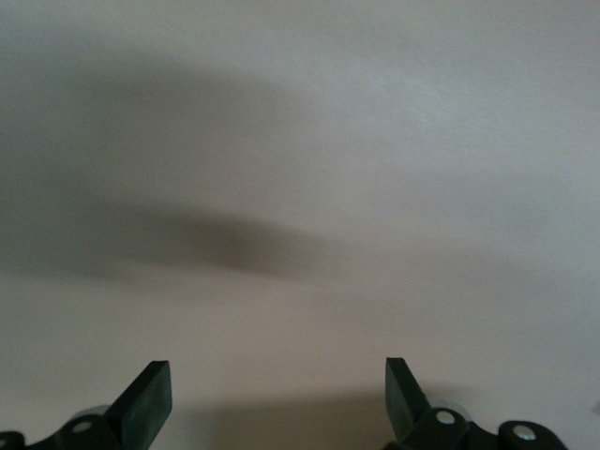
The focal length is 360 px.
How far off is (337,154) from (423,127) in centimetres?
5.7

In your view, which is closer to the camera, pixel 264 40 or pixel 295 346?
pixel 264 40

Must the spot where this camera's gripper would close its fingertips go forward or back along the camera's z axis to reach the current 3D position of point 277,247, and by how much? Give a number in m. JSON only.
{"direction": "forward", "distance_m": 0.083}

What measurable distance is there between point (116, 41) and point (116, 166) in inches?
2.70

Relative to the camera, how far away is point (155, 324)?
0.259 m

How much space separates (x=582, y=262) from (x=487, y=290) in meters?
0.077

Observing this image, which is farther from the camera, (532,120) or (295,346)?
(295,346)

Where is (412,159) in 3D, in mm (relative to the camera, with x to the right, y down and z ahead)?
(71, -45, 235)

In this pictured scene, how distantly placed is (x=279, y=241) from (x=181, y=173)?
0.076 meters

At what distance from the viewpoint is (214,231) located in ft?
0.782

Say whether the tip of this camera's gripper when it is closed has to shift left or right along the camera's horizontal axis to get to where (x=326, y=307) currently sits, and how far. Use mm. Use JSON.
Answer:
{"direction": "right", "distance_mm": 28}

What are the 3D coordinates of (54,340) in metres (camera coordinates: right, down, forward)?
(-0.176, 0.079, 0.255)

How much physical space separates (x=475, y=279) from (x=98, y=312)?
274 mm

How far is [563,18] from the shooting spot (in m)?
0.214

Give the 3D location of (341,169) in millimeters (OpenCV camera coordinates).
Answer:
(25, -38, 233)

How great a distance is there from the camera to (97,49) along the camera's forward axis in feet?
0.638

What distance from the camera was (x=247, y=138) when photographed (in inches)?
8.64

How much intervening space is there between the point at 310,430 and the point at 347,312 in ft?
0.400

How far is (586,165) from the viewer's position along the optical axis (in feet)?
0.820

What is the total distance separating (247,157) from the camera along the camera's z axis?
8.80 inches

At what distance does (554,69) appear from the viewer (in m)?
0.224

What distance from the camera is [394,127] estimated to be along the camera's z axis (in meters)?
0.226

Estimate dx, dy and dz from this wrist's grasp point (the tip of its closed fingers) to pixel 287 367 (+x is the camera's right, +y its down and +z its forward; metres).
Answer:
(-0.002, 0.047, 0.121)

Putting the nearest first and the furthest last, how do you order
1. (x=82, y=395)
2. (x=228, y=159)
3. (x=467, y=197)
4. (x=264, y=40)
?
(x=264, y=40)
(x=228, y=159)
(x=467, y=197)
(x=82, y=395)

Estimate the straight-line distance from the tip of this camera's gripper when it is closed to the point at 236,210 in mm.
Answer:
107

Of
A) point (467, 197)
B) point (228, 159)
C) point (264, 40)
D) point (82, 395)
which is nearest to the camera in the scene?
point (264, 40)
